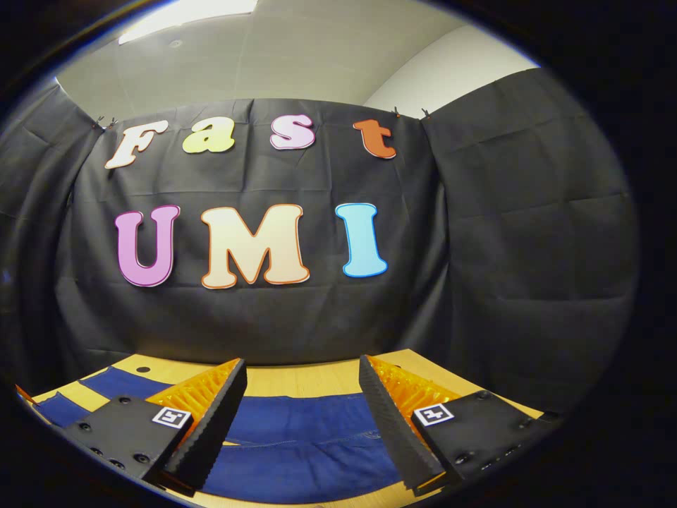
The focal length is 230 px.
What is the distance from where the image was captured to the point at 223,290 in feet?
2.125

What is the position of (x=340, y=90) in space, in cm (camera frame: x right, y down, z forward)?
(11.4, -190.2, 174.0)

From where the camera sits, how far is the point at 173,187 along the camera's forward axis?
60.0cm

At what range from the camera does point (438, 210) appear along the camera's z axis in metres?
0.953

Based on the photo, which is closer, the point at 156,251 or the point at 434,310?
the point at 156,251

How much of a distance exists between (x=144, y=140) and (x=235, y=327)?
98.8 centimetres

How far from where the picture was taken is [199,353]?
601mm

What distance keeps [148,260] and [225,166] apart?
467mm

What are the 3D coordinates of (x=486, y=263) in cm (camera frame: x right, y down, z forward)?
(64.3, 4.0, 81.5)

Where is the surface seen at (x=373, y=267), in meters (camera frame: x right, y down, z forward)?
(0.129, 0.053, 0.813)

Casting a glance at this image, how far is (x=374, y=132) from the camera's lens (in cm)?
92.9

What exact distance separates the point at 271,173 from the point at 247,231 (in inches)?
10.49

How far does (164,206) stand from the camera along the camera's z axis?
0.580 m

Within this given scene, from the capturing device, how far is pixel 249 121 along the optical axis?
29.15 inches

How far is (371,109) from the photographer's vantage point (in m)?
0.973

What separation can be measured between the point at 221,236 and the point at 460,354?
117.8cm

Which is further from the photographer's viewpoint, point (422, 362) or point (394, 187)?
point (394, 187)

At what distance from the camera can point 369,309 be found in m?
0.799

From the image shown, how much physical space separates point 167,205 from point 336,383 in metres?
0.864

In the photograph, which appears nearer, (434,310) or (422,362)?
(422,362)

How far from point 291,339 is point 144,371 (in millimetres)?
538

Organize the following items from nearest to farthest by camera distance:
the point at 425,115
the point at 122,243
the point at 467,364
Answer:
1. the point at 122,243
2. the point at 467,364
3. the point at 425,115

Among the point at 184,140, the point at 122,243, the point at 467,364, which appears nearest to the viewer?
the point at 122,243
